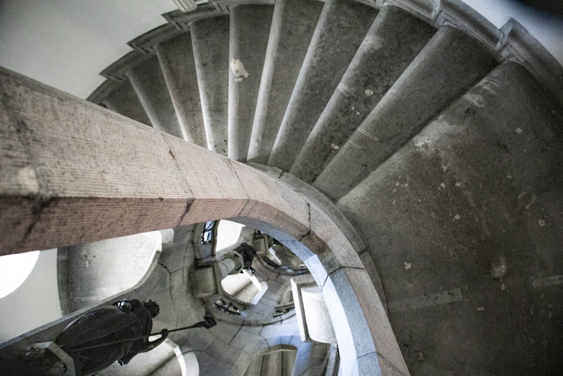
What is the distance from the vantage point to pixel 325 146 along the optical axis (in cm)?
270

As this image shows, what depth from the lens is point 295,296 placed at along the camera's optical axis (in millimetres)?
3705

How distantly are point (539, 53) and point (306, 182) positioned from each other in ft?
6.71

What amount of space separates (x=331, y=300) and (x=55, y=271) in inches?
185

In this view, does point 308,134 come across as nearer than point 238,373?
Yes

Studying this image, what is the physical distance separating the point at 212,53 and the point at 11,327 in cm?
460

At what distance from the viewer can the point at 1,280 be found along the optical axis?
3789 mm

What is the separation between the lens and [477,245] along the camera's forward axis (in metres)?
2.29

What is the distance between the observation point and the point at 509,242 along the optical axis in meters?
2.23

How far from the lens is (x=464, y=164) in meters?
2.28

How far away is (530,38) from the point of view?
193 cm

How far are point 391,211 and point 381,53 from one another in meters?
1.45

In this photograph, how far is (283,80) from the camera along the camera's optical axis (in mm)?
2891

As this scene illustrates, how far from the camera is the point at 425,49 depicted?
2303 mm

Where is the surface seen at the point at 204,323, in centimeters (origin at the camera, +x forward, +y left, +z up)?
(427, 123, -217)

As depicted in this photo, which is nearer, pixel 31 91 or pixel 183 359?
pixel 31 91

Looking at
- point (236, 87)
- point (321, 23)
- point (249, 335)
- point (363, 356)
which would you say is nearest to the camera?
point (363, 356)

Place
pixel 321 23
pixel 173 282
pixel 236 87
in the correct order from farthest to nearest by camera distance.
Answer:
1. pixel 173 282
2. pixel 236 87
3. pixel 321 23

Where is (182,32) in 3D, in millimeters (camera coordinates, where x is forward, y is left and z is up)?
(3381, 1255, 1973)

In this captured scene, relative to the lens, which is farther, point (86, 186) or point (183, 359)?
point (183, 359)

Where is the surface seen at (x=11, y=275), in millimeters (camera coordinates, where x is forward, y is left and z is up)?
(3955, 4011, -1305)

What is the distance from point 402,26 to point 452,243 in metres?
1.99

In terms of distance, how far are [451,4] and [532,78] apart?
0.86 meters
